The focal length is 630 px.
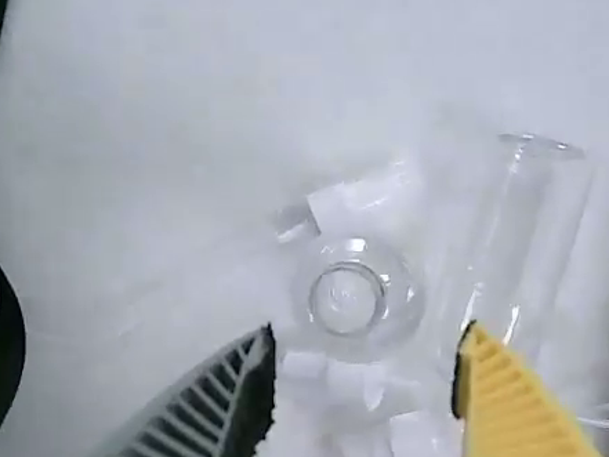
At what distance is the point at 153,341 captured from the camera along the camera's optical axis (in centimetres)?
26.2

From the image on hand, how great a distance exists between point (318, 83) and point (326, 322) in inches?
3.75

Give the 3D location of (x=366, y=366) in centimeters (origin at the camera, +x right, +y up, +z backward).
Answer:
(2.5, -5.6, -25.3)

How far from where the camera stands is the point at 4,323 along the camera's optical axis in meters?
0.27

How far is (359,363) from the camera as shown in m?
0.25

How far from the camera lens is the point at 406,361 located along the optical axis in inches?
9.89

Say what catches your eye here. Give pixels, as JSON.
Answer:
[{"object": "clear bottle", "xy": [356, 298]}]

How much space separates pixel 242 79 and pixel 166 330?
108 millimetres

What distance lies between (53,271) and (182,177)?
6.8cm

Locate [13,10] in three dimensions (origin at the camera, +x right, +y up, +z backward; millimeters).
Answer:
(-121, 90, -265)

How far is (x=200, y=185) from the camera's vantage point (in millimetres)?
255

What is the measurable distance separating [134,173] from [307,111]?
75 millimetres

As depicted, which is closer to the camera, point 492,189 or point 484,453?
point 484,453

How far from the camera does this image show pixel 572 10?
0.768 ft

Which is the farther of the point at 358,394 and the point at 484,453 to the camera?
the point at 358,394

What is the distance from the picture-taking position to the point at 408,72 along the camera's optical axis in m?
0.24

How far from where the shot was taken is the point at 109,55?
25.6cm
